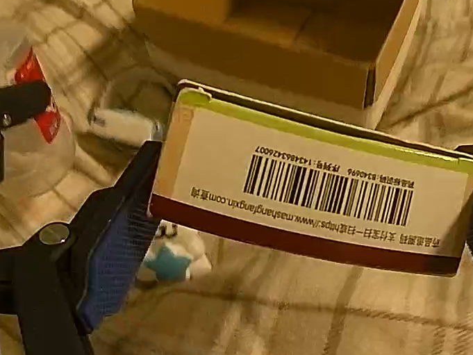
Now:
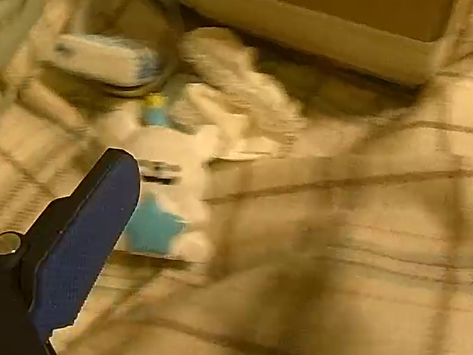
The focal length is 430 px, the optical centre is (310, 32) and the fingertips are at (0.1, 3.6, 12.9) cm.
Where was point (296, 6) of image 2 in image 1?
[265, 87]
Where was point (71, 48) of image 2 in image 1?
[103, 119]
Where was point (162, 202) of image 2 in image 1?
[170, 248]
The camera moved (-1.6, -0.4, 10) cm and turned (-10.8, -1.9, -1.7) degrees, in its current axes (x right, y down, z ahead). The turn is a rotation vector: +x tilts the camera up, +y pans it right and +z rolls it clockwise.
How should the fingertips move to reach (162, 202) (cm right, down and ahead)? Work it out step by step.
Same point in image 1: (170, 248)
Lens distortion: too large to triangulate
Depth by eye: about 15.7 cm
Right of the camera: about -6.0 cm
Down from the camera: about 6.9 cm
From the fingertips = (right, down, depth) - fingertips = (-6.0, 6.9, 15.7) - (0.1, 3.6, 12.9) = (-6.1, 3.3, 2.8) cm
Between the fingers? no
